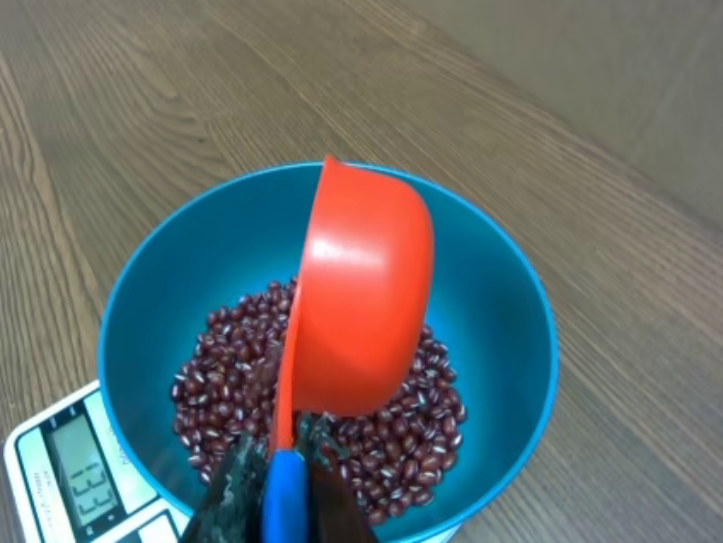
The surface at (x=587, y=357) lies at roughly 32.4 cm from the camera.
Depth comparison of the surface at (x=686, y=477) and the surface at (x=28, y=497): the farther is the surface at (x=686, y=477).
The range from the camera to the surface at (x=592, y=125) is 44.4 cm.
Relative to the camera, the surface at (x=626, y=245) sits at a depth of 38.0 cm.
